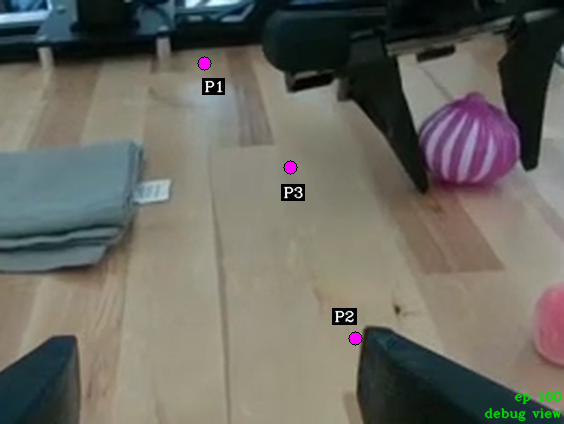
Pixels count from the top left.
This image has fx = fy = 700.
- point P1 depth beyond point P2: 0.314 m
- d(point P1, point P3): 0.215 m
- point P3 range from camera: 0.446 m
